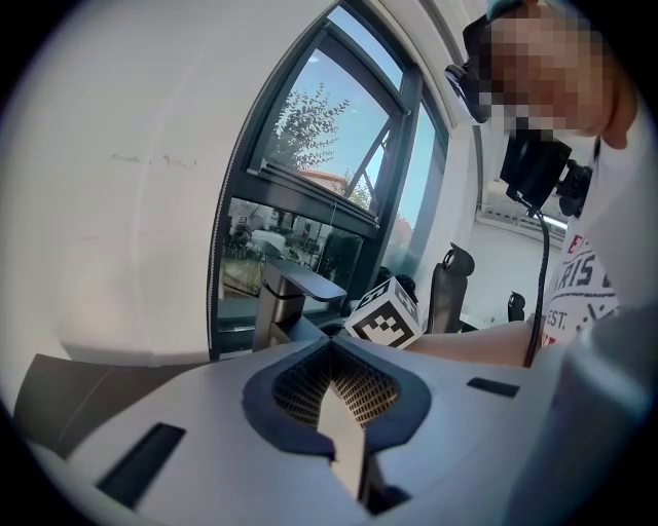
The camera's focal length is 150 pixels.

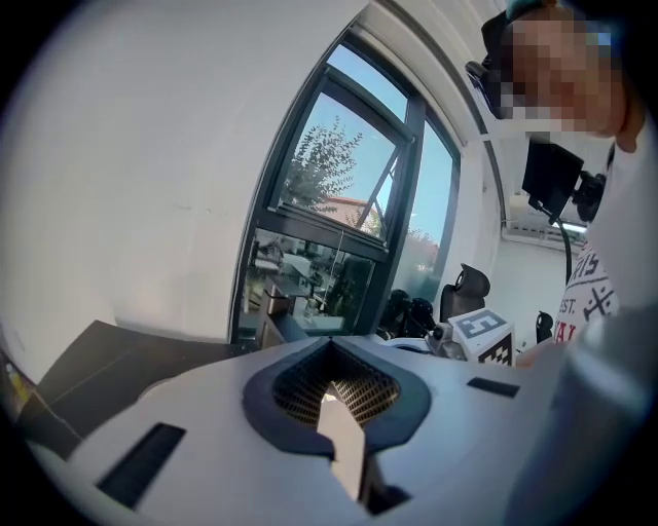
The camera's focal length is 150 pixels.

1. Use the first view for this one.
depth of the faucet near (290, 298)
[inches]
6.4 inches.
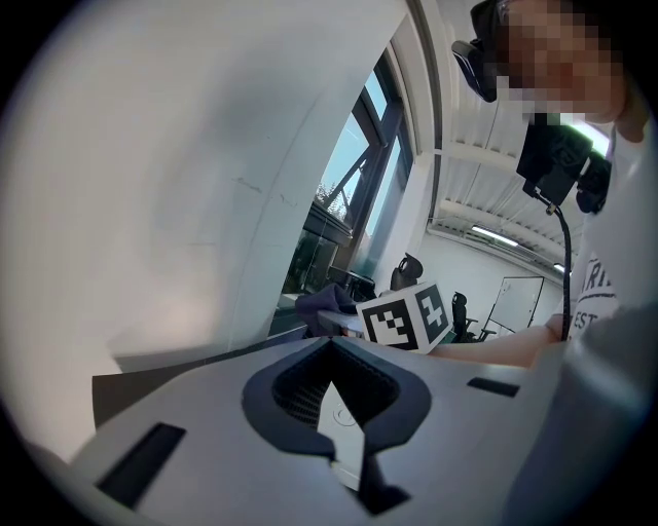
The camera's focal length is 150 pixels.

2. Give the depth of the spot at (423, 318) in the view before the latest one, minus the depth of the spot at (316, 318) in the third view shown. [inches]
34.0 inches.
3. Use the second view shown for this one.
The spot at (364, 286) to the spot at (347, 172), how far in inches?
28.0 inches.
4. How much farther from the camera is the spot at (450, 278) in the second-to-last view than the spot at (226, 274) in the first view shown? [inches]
25.7 inches.
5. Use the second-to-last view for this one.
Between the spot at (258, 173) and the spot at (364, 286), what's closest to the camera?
The spot at (258, 173).
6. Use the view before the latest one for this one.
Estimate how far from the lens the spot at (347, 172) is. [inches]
30.1 inches.
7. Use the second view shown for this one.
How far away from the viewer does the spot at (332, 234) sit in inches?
28.0 inches.
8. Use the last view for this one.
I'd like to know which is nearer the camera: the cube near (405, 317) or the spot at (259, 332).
The cube near (405, 317).
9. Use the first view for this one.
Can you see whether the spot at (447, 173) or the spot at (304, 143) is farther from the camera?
The spot at (447, 173).
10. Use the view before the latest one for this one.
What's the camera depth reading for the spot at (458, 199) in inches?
49.2 inches.
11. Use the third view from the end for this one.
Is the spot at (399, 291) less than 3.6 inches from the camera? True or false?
False.
